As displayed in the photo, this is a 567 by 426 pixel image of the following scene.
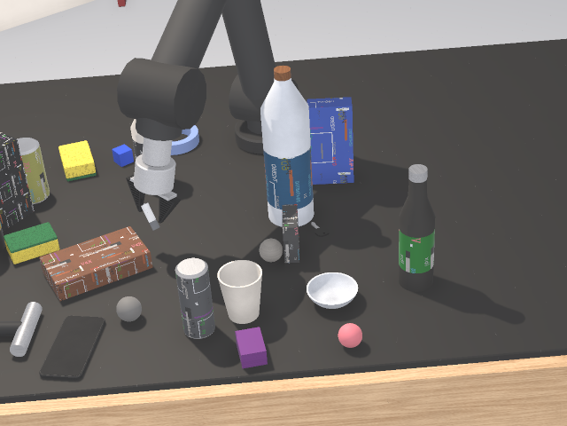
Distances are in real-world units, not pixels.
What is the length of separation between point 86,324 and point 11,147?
417 millimetres

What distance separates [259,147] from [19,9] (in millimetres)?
2663

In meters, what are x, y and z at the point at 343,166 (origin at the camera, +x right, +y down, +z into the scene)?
(0.119, -0.093, 2.062)

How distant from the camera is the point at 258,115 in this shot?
2.157 meters

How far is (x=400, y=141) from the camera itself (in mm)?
2207

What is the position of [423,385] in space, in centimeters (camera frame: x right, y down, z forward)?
(17.2, 21.2, 127.8)

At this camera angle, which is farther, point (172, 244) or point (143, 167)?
point (172, 244)

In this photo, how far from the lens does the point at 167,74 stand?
170.8cm

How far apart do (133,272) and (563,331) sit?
2.477 ft

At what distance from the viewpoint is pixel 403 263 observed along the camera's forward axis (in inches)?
69.65

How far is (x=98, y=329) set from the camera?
1742 mm

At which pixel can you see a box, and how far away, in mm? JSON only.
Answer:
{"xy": [291, 233], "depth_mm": 1840}

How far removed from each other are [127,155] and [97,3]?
2.672 meters

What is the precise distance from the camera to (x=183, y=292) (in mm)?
1665

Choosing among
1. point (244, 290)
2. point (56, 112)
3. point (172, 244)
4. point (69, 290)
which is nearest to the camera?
point (244, 290)

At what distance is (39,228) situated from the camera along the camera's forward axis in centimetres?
195.7

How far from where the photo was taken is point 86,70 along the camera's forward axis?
13.516 feet

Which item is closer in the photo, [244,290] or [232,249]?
[244,290]

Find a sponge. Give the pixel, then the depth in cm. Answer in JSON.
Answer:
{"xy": [31, 242], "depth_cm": 192.0}
